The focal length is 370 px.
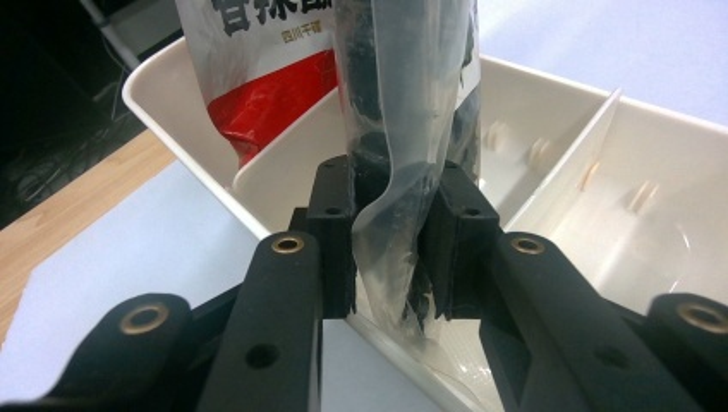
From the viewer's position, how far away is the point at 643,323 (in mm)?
64

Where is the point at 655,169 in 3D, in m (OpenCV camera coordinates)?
(0.124, -0.016, 0.158)

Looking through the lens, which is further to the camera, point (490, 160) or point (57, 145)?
point (57, 145)

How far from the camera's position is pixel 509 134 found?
0.20 meters

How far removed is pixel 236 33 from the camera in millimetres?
152

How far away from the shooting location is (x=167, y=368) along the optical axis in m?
0.05

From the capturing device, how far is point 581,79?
239 millimetres

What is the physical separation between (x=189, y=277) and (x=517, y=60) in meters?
0.26

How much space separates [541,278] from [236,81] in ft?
0.46

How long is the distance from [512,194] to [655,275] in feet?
0.23

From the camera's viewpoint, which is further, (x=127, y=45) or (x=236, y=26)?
(x=127, y=45)

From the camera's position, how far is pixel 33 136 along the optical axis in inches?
52.79

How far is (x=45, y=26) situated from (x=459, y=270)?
165.4cm

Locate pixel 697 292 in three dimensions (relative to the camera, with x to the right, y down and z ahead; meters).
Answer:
(0.135, 0.035, 0.150)

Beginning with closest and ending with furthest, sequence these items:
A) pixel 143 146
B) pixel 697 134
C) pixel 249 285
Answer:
1. pixel 249 285
2. pixel 697 134
3. pixel 143 146

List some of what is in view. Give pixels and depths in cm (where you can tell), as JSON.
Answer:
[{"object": "bag", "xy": [404, 129]}, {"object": "bin", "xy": [618, 172], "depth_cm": 17.1}]

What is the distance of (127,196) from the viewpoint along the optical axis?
10.27 inches

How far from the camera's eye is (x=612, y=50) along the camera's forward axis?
0.25 meters
